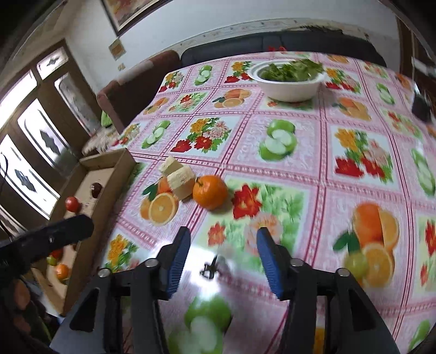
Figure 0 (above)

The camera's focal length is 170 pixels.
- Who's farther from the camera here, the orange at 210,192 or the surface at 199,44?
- the surface at 199,44
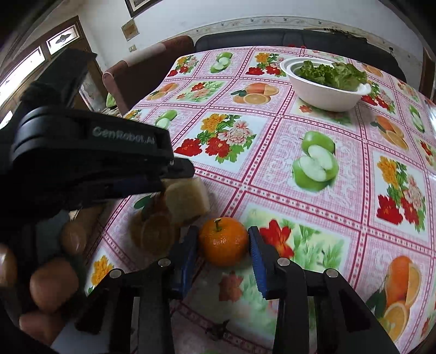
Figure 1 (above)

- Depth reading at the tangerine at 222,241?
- 10.3 cm
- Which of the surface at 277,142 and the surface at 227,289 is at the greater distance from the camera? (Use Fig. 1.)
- the surface at 277,142
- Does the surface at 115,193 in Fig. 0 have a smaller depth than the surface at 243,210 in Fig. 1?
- no
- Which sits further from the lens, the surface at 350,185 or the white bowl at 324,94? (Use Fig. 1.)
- the white bowl at 324,94
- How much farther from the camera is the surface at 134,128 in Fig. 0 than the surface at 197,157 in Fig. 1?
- 19.0 cm
